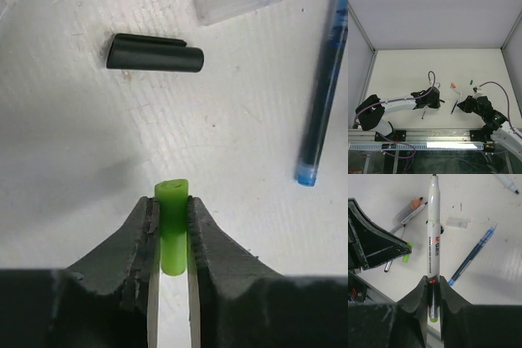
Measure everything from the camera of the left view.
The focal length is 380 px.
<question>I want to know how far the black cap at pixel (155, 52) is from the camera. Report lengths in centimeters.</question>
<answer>approx. 15.8 cm</answer>
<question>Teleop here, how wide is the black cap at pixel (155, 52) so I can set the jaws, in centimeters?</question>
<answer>approx. 1.4 cm</answer>
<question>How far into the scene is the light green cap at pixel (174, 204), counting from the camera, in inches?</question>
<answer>approx. 5.4 in</answer>
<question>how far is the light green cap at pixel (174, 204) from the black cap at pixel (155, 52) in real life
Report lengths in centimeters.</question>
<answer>approx. 6.5 cm</answer>
